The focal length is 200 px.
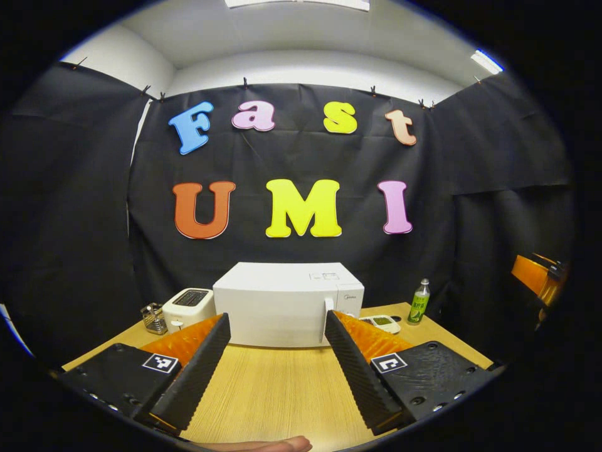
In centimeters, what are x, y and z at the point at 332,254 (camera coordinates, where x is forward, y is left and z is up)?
(92.2, -15.0, -15.1)

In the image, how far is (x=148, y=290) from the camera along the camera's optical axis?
0.821m

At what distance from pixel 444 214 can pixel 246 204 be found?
43.52 inches

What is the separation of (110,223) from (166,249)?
35.3 cm

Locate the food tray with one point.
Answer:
(382,322)

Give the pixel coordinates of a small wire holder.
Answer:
(153,318)

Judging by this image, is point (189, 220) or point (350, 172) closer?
point (189, 220)

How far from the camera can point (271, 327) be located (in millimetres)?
494

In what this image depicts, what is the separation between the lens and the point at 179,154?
857 millimetres

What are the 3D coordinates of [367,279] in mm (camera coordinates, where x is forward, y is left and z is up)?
(931, -338, -297)

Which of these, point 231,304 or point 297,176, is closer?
point 231,304

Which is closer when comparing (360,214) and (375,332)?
(375,332)

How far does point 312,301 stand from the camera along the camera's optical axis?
1.627 ft

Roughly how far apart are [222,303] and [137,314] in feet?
2.613

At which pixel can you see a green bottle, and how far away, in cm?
(419, 301), 59.1 cm

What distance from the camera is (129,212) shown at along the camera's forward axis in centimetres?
79.2

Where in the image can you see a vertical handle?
(328, 305)

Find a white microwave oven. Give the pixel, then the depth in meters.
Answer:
[286, 304], 0.491 meters

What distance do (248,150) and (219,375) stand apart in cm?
102.9

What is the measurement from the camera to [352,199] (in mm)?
946

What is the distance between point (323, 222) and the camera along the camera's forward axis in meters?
0.931

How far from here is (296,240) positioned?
0.918 metres

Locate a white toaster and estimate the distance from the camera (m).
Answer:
(188, 306), 0.473 m
